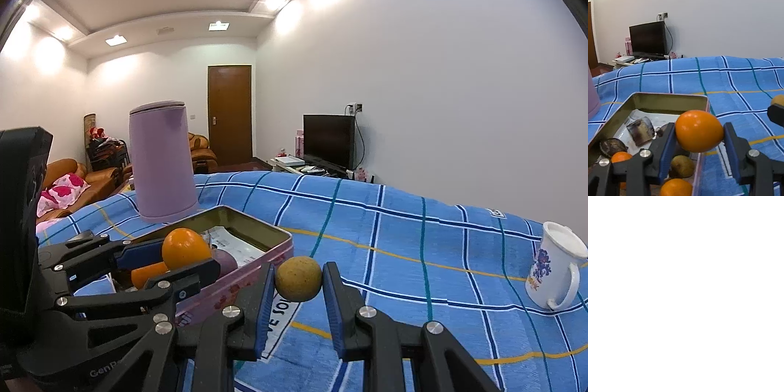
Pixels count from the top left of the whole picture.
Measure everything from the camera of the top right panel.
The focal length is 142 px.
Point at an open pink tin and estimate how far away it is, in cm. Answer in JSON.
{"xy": [667, 97], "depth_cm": 25.6}
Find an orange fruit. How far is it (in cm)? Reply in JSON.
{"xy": [699, 131], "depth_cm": 9.9}
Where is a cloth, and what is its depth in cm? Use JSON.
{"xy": [750, 80], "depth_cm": 37.4}
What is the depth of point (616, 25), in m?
2.260
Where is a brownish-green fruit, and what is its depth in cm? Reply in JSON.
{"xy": [682, 166], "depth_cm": 14.5}
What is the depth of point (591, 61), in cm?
312.9
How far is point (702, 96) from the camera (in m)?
0.244
